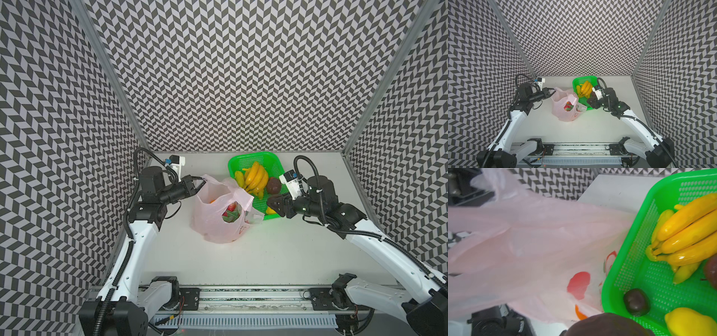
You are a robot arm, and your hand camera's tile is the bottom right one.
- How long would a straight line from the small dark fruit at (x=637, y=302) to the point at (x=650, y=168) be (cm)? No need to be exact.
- 51 cm
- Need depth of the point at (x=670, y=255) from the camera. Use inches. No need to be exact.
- 10 in
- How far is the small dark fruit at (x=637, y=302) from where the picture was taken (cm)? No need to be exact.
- 25 cm
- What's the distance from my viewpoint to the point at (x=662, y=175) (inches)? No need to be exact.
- 19 in
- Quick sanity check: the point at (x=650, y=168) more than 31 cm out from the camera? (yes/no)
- yes
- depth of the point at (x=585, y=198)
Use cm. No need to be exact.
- 71 cm
